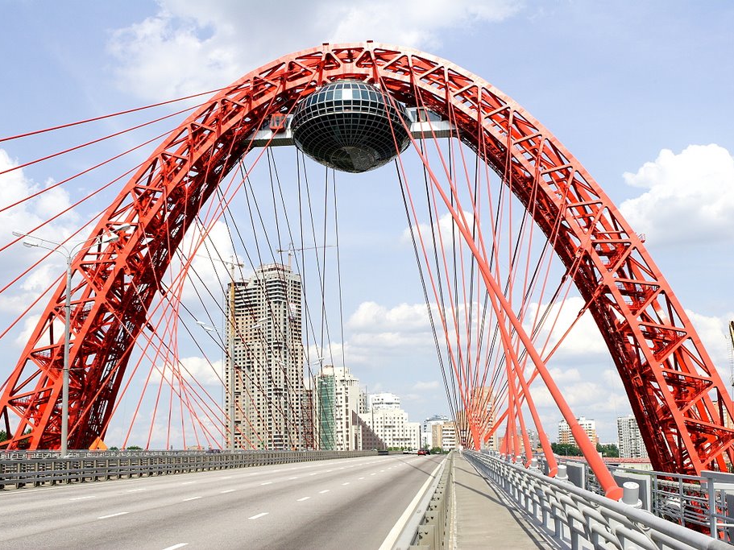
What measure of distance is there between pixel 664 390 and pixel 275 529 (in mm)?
26831

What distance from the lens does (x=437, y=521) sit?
32.0 feet

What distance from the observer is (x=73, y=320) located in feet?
142

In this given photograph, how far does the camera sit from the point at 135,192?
45106mm

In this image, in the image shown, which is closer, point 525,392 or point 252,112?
point 525,392

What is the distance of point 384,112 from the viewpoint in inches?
1806

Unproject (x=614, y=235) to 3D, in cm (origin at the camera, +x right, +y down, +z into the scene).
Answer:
(1278, -204, 4049)

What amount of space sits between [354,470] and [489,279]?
106ft

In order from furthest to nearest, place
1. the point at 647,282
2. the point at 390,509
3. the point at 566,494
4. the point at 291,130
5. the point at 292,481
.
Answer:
1. the point at 291,130
2. the point at 647,282
3. the point at 292,481
4. the point at 390,509
5. the point at 566,494

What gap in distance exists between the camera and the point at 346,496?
25.3 metres

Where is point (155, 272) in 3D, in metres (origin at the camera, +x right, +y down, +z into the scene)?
(-12.60, -0.15, 46.09)

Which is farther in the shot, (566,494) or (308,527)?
(308,527)

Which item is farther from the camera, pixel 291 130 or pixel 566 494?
pixel 291 130

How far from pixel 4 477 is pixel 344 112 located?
26227mm

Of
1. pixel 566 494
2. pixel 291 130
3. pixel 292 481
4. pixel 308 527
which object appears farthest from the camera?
pixel 291 130

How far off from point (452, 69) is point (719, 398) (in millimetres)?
22226

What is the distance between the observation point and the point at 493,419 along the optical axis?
185 feet

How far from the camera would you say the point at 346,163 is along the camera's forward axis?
171ft

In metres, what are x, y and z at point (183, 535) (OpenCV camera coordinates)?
(-3.29, 4.67, 13.89)

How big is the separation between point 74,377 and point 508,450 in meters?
26.3

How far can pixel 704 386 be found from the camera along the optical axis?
1490 inches

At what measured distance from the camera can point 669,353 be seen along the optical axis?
38180mm

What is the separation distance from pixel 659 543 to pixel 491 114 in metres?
37.9
